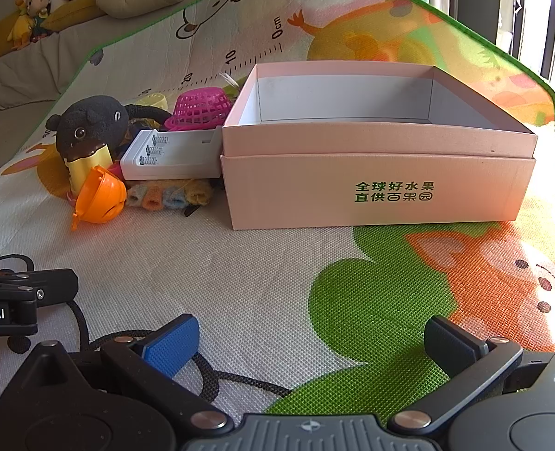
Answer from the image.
How far off is the surface at (340,106) from whoever took this picture? Report lengths in centimeters.
35.2 centimetres
How far off is the surface at (427,34) from whoever took this picture? Report lengths in centimeters.
39.3 centimetres
How far off is the surface at (437,118) from whoever took this picture? Report lengths in centimeters.
32.8 centimetres
How far off is the surface at (551,346) from whoever took this picture? Report lengths in centimeters.
12.5 centimetres
How far off is the surface at (173,138) from whoever took this picture? Report lengths in centimeters.
26.2 centimetres
How far off is the surface at (510,66) from whoever took this picture? Report lengths in centimeters.
33.7 centimetres
Find the depth of the surface at (42,158). Report lengths in centimeters.
34.3 centimetres
